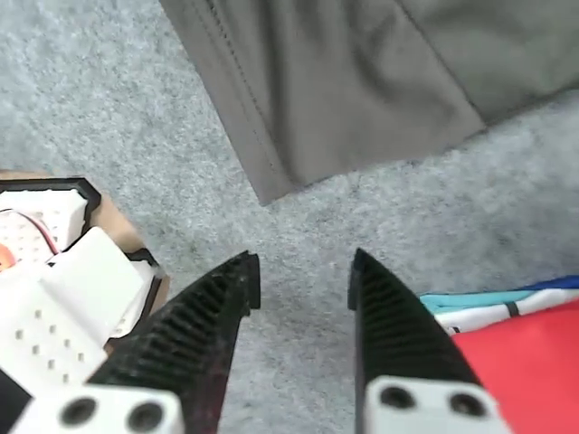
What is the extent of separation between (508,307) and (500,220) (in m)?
0.044

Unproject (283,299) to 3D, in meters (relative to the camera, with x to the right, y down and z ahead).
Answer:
(-0.001, 0.053, 0.245)

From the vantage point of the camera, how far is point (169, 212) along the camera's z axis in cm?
22.5

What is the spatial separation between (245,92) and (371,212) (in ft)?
0.275

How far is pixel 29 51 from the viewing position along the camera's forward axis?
19.1 cm

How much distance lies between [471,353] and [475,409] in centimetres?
11.1

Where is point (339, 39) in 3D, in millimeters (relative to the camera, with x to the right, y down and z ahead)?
(22, -69, 165)

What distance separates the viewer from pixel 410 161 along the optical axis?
0.187 metres

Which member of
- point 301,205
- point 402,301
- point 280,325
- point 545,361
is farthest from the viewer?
point 280,325

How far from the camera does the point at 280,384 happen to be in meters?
0.289

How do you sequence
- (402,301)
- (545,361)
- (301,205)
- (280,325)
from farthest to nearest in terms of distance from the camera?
(280,325), (301,205), (545,361), (402,301)

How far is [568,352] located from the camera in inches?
6.37

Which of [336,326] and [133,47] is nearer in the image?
[133,47]

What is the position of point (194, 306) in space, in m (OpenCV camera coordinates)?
(-0.024, 0.025, 0.109)

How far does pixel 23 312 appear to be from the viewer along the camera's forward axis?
15.2cm

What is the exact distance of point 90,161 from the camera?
216 mm

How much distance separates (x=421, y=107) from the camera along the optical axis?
0.173 m

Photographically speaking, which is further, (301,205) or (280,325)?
(280,325)

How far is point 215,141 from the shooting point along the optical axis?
19.9 centimetres

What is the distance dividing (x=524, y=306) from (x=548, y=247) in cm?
3.1

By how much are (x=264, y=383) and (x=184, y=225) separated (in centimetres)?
13.8

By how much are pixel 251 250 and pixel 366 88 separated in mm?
108

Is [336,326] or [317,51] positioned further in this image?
[336,326]
